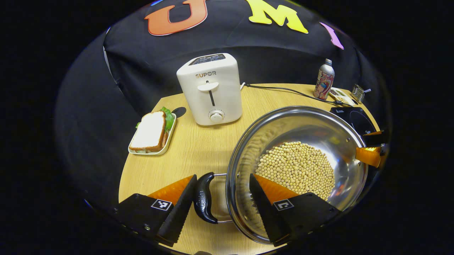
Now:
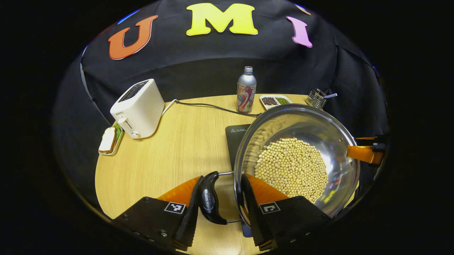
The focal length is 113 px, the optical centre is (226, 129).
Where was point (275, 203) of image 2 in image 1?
on the gripper
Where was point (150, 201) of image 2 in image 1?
on the gripper
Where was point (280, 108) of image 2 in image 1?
moved
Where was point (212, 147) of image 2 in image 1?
hidden
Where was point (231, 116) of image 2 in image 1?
[315, 102]
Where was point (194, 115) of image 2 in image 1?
[280, 99]
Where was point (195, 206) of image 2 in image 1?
on the gripper
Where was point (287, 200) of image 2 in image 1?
on the gripper
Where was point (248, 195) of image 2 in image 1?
on the gripper
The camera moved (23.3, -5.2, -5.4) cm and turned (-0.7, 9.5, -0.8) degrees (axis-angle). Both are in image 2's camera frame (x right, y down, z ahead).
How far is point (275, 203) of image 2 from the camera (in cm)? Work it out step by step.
Match in image 1: it moves with the camera, so can't triangulate
Estimated depth ~ 6.4 cm
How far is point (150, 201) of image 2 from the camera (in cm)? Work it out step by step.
Match in image 1: it moves with the camera, so can't triangulate
Estimated depth ~ 5.8 cm
